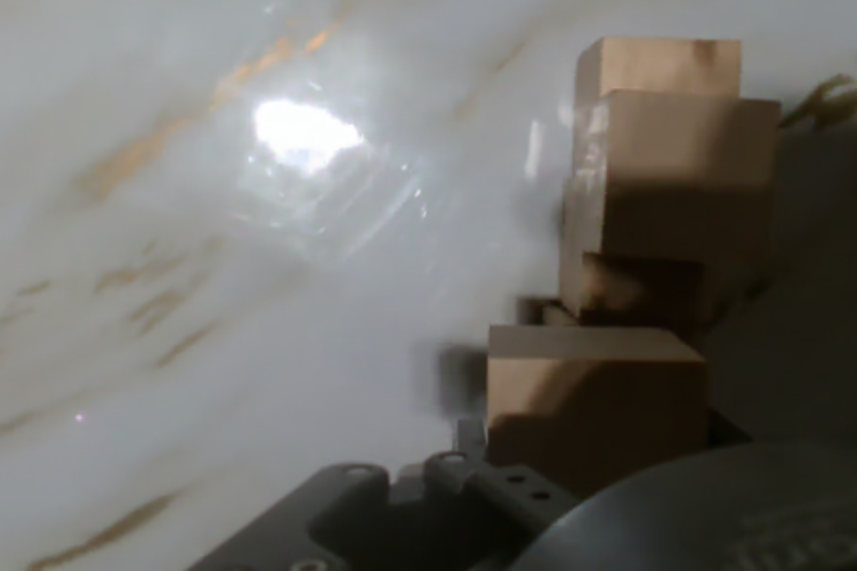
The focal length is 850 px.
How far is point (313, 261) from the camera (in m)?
0.348
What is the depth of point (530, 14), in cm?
34.1
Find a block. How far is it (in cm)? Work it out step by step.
Position in the image: (599, 391)
Edge pixels: (488, 411), (707, 411)
Span in the image = 707 - 488 = 219 px
True span ≈ 4.4 cm
Depth = focal length × true span / span in the image = 850 × 4.4 / 219 = 17.1 cm
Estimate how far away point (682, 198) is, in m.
0.248
